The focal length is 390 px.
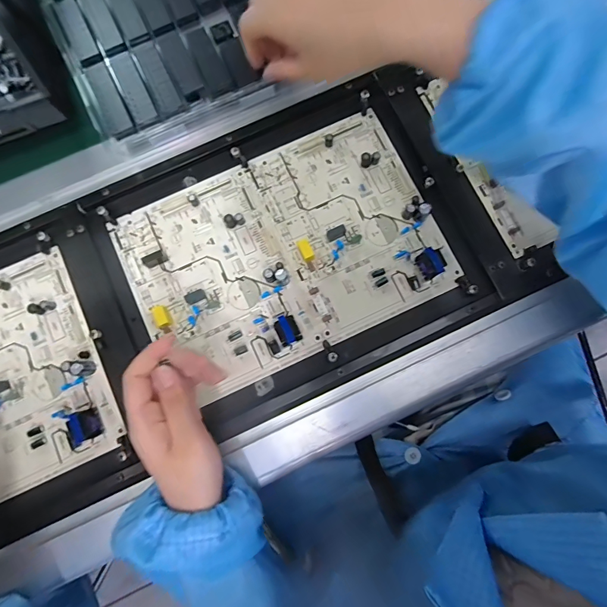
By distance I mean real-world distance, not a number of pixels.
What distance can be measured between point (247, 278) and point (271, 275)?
0.030 meters

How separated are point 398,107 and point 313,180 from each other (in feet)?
0.365

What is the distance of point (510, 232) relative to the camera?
37.0 centimetres

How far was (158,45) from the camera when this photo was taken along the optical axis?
0.370m

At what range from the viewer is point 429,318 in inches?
14.30

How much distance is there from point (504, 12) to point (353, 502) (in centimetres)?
46.1

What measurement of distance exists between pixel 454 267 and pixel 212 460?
0.886 ft

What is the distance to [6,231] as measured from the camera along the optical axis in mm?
376

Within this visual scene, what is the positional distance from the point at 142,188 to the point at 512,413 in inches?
19.91

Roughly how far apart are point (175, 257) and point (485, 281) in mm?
293

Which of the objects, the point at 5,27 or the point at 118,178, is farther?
the point at 118,178

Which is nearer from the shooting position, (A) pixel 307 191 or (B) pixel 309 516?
(A) pixel 307 191

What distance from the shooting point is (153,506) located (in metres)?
0.279

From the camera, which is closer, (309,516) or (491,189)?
(491,189)

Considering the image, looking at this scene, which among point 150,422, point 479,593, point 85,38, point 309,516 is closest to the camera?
point 479,593

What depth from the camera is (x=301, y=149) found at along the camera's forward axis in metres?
0.393

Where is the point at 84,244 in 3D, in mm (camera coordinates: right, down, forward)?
(-210, -56, 377)

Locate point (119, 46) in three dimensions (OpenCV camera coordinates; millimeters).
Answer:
(-171, -240, 367)

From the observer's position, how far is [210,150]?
0.387 m

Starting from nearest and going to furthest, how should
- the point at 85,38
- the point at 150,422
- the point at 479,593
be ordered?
the point at 479,593
the point at 150,422
the point at 85,38

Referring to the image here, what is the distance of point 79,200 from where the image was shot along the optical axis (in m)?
0.378

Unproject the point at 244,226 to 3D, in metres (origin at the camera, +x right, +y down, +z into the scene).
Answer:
(-0.057, -0.075, 0.382)

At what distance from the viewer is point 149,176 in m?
0.387
